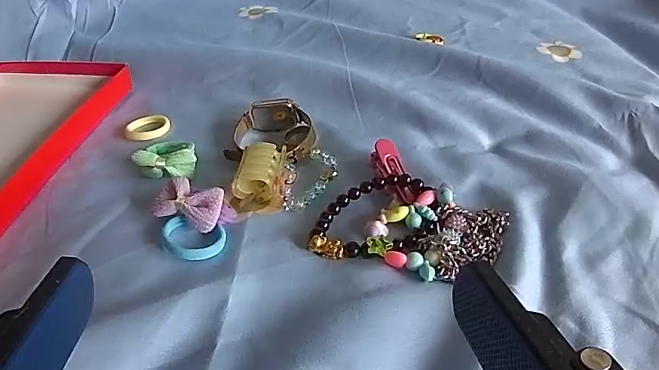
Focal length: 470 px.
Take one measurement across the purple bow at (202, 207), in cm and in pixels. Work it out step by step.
True size ~ 4.8 cm
Opposite edges: (160, 191), (233, 219)
Size in pixels = sqrt((233 - 160)**2 + (219 - 191)**2) = 78 px
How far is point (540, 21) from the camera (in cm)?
44.3
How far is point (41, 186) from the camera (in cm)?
32.3
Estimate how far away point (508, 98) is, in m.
0.316
